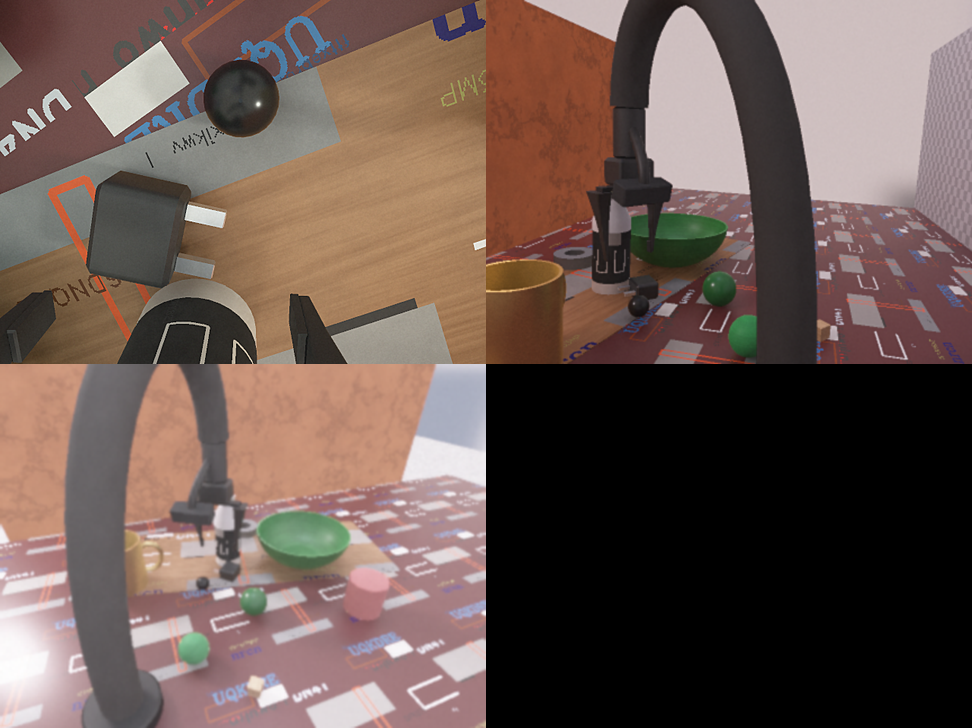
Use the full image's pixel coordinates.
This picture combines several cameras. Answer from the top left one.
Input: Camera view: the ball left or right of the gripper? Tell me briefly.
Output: Going by the photo, right.
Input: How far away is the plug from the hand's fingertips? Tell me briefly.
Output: About 41mm from the plug.
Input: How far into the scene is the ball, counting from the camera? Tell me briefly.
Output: Close to 115mm.
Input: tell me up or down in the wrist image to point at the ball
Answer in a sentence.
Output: Nudge it up.
